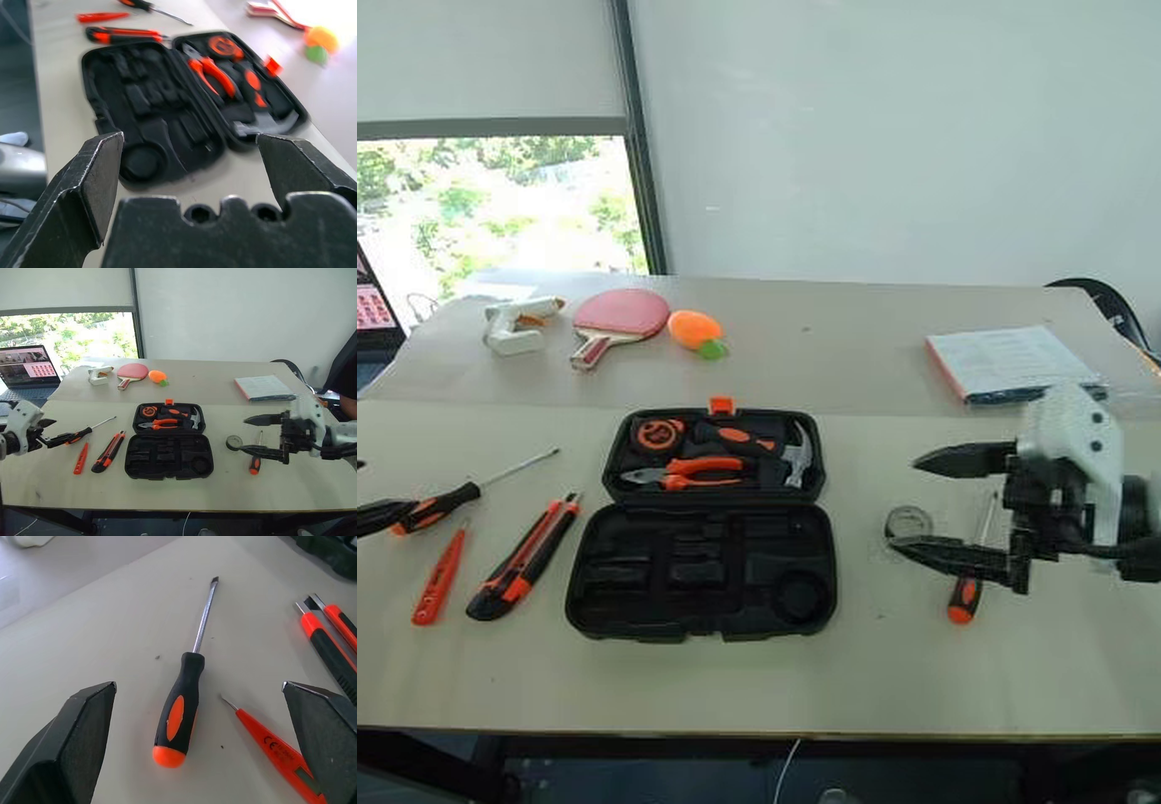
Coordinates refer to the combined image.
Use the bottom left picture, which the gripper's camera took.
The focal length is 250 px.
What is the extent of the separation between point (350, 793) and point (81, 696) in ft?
0.26

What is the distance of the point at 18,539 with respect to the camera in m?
0.28

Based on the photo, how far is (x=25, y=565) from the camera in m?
0.27

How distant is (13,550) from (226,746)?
0.31 meters

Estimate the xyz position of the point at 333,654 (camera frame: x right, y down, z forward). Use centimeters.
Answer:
(10.4, -1.0, 16.6)

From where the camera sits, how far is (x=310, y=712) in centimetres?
8.3

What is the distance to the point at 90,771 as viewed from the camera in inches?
2.90

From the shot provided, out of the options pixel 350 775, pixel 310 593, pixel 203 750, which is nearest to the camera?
pixel 350 775

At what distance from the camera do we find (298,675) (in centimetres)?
16.8

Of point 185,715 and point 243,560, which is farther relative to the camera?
point 243,560

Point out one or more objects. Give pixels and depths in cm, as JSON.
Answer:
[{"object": "screwdriver", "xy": [179, 715], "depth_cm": 15.2}]

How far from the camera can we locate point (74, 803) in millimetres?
64

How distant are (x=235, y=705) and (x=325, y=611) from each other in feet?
0.33

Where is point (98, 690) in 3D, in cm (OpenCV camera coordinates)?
(-2.7, 0.7, 8.7)

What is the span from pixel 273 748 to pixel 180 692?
2.53 inches

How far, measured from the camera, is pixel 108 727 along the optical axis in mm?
94

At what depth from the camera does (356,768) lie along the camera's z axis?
0.202 ft

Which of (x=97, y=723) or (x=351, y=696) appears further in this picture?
(x=351, y=696)
